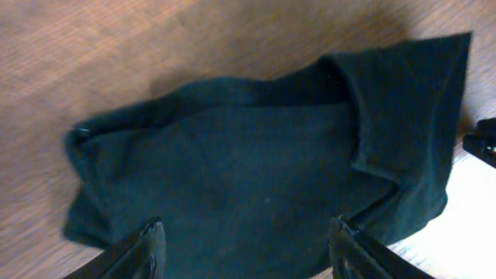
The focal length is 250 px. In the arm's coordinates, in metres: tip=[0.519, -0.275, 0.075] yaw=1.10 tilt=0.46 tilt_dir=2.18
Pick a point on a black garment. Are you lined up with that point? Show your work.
Black garment: at (242, 157)
Spot straight below the gripper: (222, 186)
Offset right in the image ≈ 0.012 m
Offset up in the image ≈ 0.020 m
Image right, in the arm's axes = (cos(yaw), sin(yaw)) = (cos(1.10), sin(1.10)) = (0.454, 0.891)
Image up, in the arm's axes = (-sin(yaw), cos(yaw)) = (-0.891, 0.454)
Move = offset right · image right + offset up · image up = 0.012 · (0.454, 0.891) + 0.020 · (-0.891, 0.454) = (-0.012, 0.020) m
Goal = tip + move = (0.519, -0.275) + (-0.012, 0.020) = (0.507, -0.255) m
Length of the move = √((-0.012)² + 0.020²) = 0.023 m
Lined up (within 0.02 m)? 0.023 ≥ 0.02, so no
